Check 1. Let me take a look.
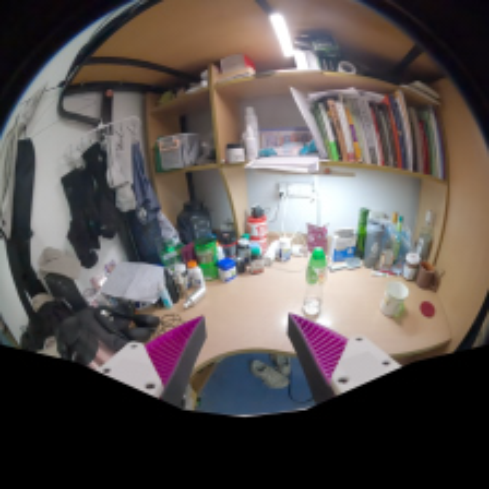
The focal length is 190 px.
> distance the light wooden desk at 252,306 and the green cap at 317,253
30 cm.
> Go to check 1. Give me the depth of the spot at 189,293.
73 cm.
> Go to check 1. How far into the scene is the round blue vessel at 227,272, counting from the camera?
77 cm.
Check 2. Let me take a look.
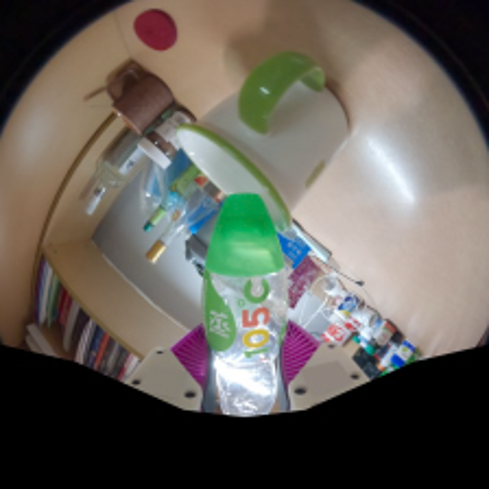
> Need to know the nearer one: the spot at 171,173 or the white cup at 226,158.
The white cup at 226,158.
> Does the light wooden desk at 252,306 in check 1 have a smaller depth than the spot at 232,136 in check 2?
Nope.
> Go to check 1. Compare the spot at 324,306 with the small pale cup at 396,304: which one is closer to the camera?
The small pale cup at 396,304.
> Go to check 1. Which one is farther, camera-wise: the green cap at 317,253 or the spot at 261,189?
The spot at 261,189.
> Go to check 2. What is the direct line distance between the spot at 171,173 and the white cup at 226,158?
40 cm.
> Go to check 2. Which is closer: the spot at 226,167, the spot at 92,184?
The spot at 226,167.
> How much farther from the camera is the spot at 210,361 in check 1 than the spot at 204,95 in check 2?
26 cm.
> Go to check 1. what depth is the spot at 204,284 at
76 cm.
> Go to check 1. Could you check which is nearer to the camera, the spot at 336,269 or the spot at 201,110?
The spot at 336,269.
